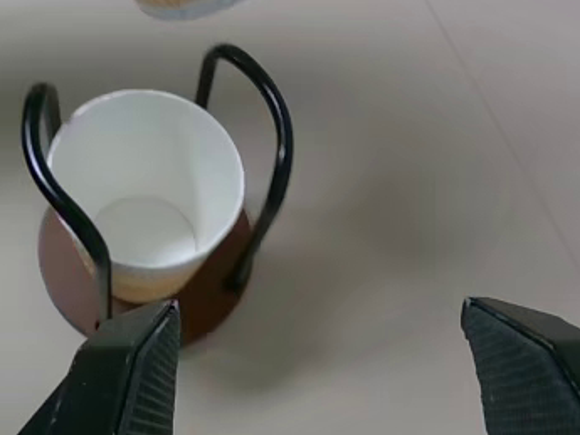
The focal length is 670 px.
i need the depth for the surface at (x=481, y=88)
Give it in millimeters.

412 millimeters

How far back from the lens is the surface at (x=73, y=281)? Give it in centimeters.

31.3 centimeters

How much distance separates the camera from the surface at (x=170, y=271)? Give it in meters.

0.236 meters

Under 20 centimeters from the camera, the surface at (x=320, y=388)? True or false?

false

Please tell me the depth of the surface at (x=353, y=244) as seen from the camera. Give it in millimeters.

356 millimeters

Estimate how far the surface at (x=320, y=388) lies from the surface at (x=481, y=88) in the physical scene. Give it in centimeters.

21.0 centimeters

